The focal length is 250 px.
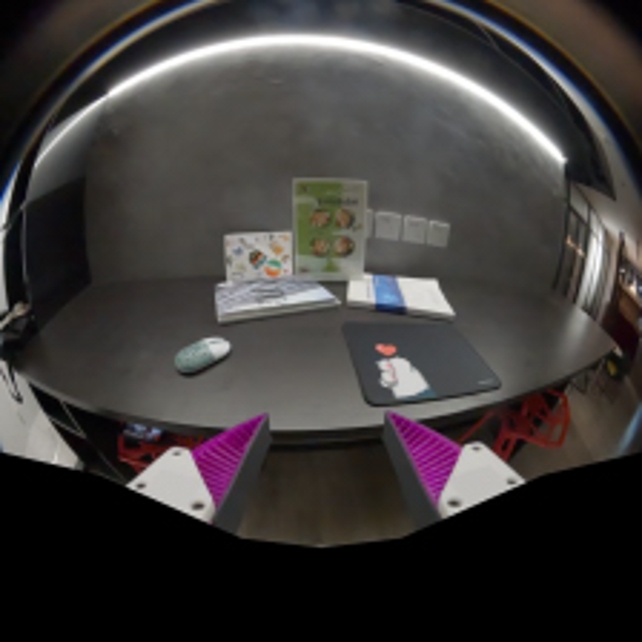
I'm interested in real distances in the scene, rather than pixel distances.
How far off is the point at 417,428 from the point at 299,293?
22.16 inches

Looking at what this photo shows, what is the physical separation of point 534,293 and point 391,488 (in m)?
1.33

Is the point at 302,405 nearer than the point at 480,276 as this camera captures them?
Yes

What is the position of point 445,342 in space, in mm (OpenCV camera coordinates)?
(280, 50, 516)

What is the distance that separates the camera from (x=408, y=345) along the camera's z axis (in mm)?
496

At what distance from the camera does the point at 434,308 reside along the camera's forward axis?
2.056 ft

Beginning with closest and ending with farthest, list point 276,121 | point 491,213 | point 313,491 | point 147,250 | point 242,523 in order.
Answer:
1. point 276,121
2. point 147,250
3. point 491,213
4. point 242,523
5. point 313,491

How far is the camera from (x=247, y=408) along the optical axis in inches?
12.94

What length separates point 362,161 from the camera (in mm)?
674

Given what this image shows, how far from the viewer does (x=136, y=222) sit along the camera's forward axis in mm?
654

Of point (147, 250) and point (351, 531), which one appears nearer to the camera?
point (147, 250)

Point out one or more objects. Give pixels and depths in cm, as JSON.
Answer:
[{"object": "pale grey-green mouse", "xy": [202, 356], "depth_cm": 38.6}, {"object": "upright green-and-white card", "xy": [331, 227], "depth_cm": 69.6}, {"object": "dark mouse mat", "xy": [431, 356], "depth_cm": 46.4}, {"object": "dark round table", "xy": [144, 331], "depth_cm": 46.8}, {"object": "blue-edged booklet", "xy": [399, 293], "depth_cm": 68.3}]

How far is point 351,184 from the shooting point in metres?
0.64

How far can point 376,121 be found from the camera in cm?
60.7

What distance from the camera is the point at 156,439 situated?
48.4 cm

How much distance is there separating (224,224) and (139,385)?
1.878 feet

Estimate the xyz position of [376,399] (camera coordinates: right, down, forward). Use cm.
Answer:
(8.2, 11.8, 35.5)

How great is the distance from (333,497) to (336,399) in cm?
105.6
